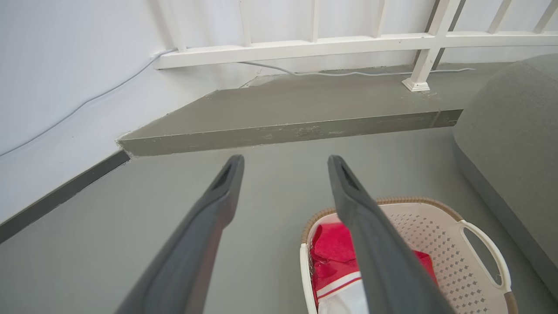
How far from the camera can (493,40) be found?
65.7cm

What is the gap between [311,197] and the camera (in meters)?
0.560

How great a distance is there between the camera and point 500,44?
2.177 feet

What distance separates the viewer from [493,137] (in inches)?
16.94

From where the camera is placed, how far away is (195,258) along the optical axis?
2.49 inches

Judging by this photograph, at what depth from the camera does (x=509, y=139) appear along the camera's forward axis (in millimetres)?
398

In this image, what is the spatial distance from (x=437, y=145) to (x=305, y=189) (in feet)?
1.505

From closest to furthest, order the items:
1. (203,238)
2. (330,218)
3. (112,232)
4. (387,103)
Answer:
1. (203,238)
2. (330,218)
3. (112,232)
4. (387,103)

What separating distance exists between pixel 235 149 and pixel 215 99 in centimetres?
22.2

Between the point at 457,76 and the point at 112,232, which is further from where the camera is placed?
the point at 457,76

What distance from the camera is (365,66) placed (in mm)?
904

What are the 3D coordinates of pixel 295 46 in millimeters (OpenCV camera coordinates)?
(51, -301, 620)

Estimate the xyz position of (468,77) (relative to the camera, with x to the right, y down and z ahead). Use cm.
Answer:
(76.9, -29.0, 82.8)

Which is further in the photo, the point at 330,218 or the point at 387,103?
the point at 387,103

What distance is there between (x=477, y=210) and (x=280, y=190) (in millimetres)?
496

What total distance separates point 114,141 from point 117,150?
3.4 centimetres

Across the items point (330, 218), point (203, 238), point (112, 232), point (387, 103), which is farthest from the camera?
point (387, 103)

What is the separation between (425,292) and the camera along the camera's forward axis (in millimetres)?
52

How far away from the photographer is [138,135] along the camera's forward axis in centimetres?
64.9

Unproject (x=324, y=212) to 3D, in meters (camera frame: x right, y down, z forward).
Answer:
(0.082, 0.112, 0.378)

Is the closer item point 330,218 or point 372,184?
point 330,218

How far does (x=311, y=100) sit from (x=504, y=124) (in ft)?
1.635

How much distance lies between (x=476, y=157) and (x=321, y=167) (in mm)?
366
